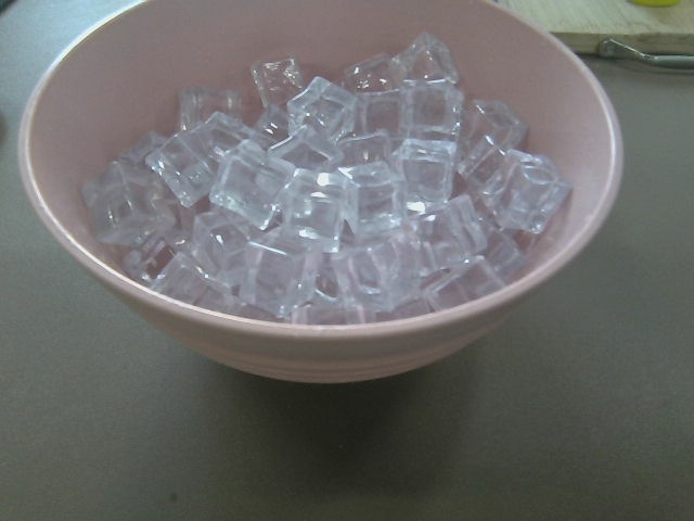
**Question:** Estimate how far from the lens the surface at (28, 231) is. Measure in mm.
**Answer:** 298

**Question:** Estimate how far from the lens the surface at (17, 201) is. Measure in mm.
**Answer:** 315

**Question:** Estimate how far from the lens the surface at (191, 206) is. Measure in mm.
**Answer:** 214

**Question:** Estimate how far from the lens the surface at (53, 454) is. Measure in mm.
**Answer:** 217

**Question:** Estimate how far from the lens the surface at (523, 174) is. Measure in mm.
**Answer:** 206

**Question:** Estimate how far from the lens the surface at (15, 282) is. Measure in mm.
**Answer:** 275

